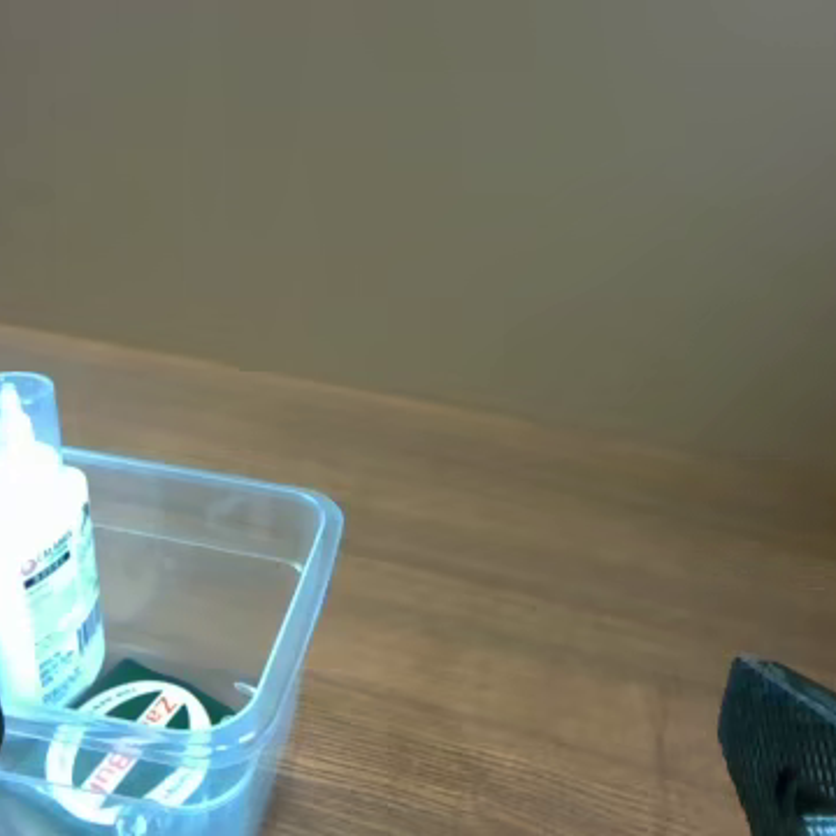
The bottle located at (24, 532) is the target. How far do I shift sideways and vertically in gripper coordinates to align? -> 12.6cm to the left, 7.6cm down
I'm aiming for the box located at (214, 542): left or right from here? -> left
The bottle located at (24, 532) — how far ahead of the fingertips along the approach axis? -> about 15.0cm
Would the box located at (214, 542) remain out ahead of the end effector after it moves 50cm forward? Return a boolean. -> false
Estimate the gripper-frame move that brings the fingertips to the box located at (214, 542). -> 7.2cm to the left, 11.0cm down, 19.5cm forward
